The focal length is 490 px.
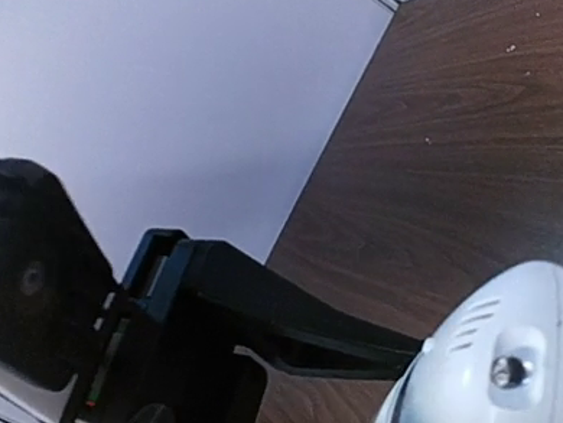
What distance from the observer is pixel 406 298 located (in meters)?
0.444

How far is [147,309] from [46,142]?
2.202 ft

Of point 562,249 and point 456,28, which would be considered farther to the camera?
point 456,28

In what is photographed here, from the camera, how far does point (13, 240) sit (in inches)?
3.19

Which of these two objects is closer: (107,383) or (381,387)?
(107,383)

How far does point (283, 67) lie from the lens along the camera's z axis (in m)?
0.817

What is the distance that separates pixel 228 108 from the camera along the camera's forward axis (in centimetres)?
79.6

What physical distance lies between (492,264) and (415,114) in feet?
0.902

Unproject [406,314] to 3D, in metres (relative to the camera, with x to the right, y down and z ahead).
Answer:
(0.113, 0.095, 0.432)

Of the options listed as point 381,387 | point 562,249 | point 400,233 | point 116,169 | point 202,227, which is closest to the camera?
point 562,249

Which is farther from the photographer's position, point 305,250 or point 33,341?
point 305,250

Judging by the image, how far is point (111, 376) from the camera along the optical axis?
13.5 cm

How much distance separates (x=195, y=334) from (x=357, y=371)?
0.051 m

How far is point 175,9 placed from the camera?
75.1 centimetres

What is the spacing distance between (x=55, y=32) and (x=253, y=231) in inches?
18.49

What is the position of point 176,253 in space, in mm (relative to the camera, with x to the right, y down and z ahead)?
(-34, 14, 155)

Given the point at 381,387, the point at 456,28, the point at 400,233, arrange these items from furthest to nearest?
the point at 456,28 → the point at 400,233 → the point at 381,387

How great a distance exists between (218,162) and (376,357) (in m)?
0.692

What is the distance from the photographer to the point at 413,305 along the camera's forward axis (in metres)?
0.429

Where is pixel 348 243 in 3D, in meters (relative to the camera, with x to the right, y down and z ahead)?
(0.080, 0.038, 0.584)

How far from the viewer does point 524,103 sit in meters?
0.412

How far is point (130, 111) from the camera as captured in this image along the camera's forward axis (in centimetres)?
75.0

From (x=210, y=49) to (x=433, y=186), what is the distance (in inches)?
18.48
